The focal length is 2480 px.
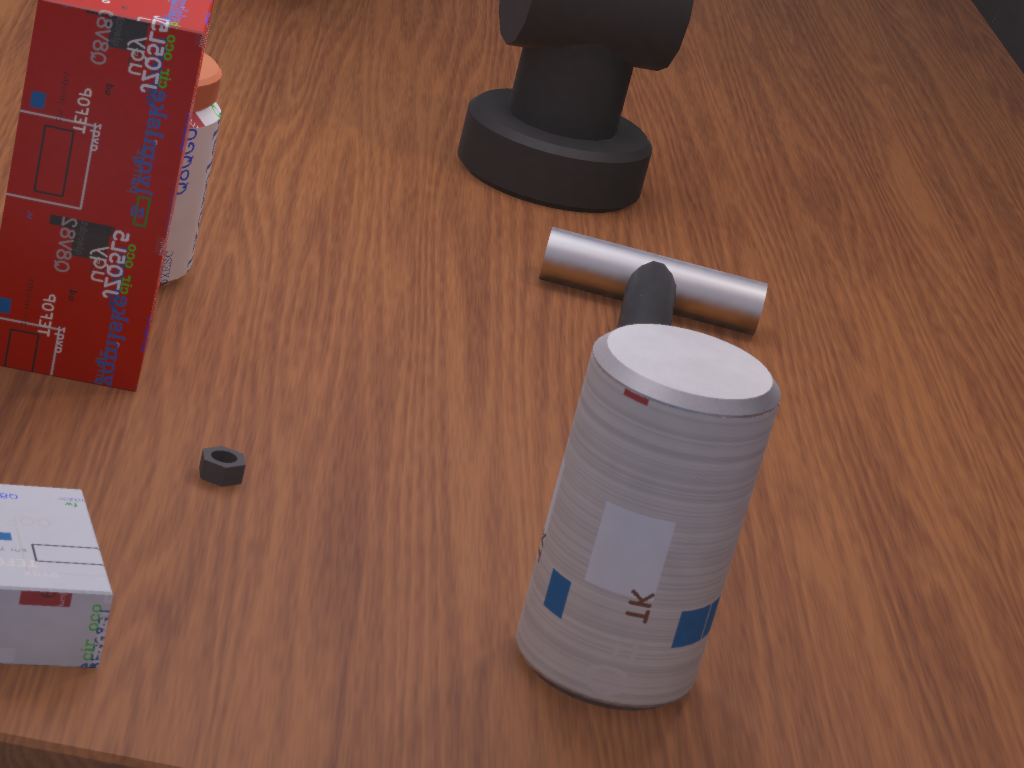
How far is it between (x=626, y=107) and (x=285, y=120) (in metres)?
0.268

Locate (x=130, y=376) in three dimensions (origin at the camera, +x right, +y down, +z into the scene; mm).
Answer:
(-154, -3, 1002)

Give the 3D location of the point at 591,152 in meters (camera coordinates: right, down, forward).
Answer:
(0.043, -0.124, 1.328)

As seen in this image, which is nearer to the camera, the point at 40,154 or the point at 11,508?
the point at 11,508

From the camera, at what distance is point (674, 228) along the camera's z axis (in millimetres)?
1355

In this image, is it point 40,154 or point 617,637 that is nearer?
point 617,637

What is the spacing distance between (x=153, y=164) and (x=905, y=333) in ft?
1.556

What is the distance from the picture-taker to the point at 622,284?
121.9 centimetres

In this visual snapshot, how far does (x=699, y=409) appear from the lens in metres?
0.814

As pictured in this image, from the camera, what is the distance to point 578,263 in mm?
1218

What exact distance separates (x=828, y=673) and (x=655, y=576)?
11.9 cm

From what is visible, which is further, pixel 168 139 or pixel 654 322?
pixel 654 322

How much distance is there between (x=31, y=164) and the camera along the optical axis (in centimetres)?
96.4

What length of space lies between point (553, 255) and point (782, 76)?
0.538 m

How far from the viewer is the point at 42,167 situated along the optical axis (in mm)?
965

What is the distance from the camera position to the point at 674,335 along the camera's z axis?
2.822 ft

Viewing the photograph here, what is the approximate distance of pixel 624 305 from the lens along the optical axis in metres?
1.177
